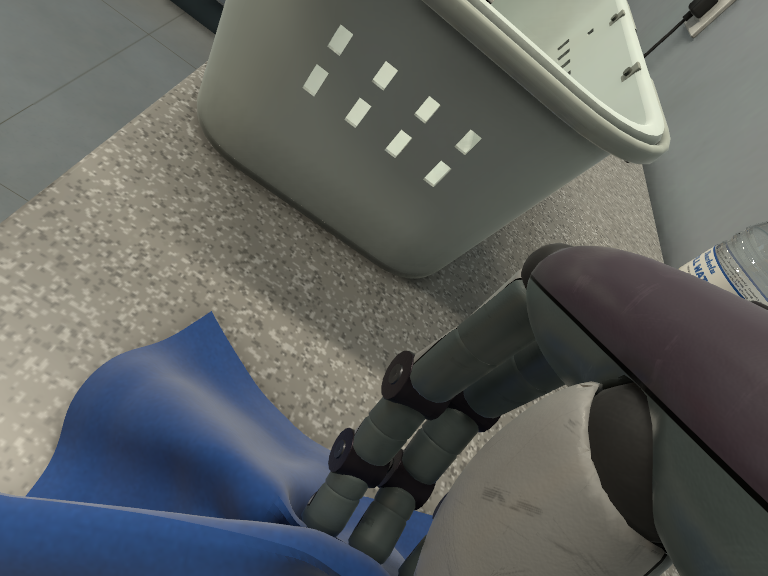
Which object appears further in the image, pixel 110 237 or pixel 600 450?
pixel 110 237

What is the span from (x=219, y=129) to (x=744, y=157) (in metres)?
0.637

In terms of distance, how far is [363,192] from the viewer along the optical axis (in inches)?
12.69

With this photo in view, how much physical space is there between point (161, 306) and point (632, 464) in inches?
9.09

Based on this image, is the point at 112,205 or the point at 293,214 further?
the point at 293,214

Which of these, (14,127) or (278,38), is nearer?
(278,38)

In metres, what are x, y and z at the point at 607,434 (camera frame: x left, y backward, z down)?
(-0.031, -0.078, 0.020)

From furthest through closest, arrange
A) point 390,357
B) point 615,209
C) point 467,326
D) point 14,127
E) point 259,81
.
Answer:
point 14,127
point 615,209
point 390,357
point 259,81
point 467,326

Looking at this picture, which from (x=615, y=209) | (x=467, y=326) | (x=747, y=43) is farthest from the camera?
(x=747, y=43)

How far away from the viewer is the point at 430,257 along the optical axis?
1.151 feet

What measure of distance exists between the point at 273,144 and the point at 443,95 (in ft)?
0.336

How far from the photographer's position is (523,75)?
237mm

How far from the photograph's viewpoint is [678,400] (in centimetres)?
7.1

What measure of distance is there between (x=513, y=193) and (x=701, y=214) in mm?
495

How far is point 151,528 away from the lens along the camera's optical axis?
14.9cm

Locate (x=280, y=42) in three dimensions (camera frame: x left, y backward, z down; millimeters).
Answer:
(50, -273, -119)

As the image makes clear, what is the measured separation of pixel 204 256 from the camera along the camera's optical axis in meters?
0.290

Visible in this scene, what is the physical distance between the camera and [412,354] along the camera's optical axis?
16.3 cm

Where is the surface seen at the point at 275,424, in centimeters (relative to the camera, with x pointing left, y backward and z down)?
(4.7, -24.6, 5.9)

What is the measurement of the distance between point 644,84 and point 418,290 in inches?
7.22

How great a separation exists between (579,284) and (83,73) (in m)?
1.779

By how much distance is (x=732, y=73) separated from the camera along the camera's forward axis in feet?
2.638

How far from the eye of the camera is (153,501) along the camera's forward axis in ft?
0.608
